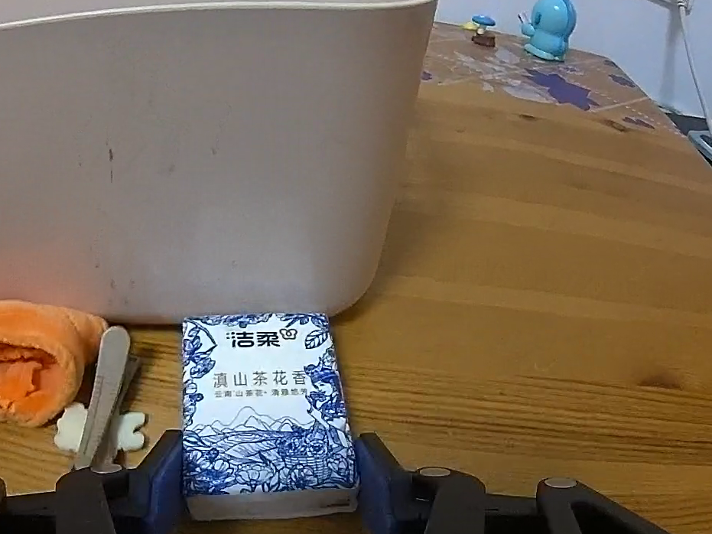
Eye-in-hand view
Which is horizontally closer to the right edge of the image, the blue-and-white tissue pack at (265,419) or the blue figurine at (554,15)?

the blue figurine

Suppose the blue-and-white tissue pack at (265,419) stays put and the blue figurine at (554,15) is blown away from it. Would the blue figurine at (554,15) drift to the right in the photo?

yes

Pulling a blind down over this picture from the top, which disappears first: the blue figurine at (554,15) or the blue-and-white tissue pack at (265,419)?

the blue figurine

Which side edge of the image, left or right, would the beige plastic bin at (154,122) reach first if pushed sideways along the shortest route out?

left

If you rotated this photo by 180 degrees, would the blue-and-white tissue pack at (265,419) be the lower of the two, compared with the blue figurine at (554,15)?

no

